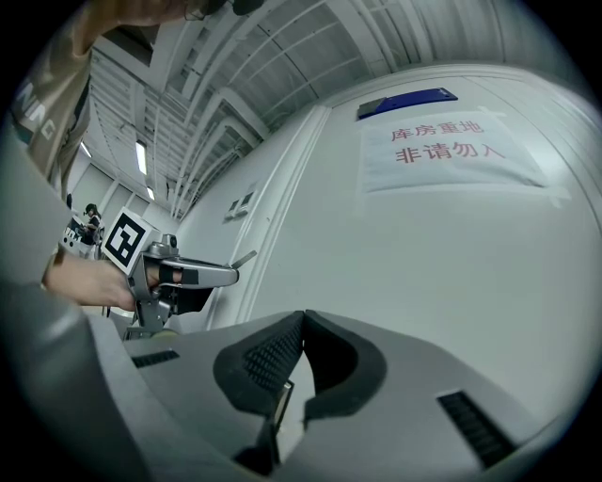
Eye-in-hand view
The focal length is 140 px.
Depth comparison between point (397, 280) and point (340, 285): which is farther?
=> point (340, 285)
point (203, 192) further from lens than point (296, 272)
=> yes
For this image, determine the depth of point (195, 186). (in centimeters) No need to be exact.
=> 197 cm
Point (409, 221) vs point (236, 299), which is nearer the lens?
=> point (409, 221)
